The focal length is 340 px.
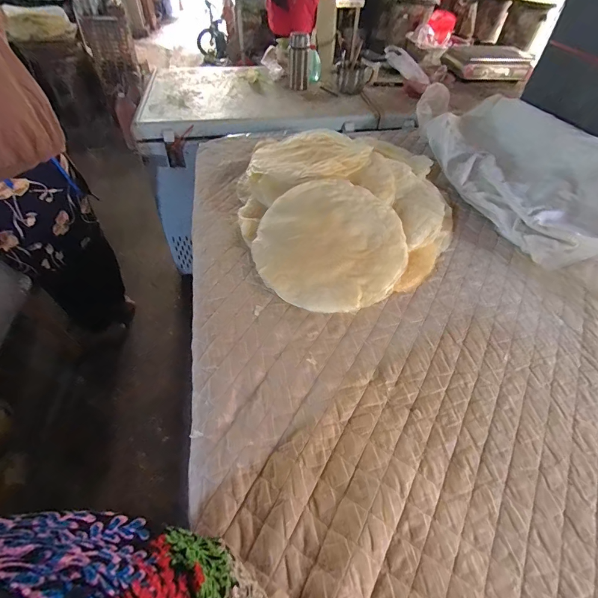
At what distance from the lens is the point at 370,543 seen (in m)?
0.48

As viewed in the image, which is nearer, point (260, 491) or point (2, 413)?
point (260, 491)

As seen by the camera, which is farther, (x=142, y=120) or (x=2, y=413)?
(x=2, y=413)

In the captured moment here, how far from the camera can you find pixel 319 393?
2.053 ft

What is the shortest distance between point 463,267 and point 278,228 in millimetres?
469

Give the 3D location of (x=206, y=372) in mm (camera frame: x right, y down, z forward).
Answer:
(-175, 139, 650)

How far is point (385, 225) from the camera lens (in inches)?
32.25

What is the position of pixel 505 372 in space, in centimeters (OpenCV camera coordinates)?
(40.0, 14.3, 66.8)

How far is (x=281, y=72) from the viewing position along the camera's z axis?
156.1 centimetres

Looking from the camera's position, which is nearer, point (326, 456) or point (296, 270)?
point (326, 456)

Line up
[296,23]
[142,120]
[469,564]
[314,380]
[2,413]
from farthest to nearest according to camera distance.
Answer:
[296,23], [2,413], [142,120], [314,380], [469,564]

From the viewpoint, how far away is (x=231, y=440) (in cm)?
56.8

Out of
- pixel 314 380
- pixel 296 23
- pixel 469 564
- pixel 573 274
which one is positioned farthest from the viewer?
pixel 296 23

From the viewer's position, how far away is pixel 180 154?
1.33 metres

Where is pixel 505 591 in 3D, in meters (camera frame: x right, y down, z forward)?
(0.277, 0.392, 0.463)

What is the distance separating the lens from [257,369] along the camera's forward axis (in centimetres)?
65.1

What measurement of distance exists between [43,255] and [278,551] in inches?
45.48

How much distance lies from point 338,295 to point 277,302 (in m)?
0.14

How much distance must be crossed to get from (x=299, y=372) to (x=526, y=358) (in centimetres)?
45.5

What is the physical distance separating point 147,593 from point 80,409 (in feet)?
4.47

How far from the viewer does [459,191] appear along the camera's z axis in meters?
1.00

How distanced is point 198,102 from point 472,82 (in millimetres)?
1210

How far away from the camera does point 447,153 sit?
3.643ft
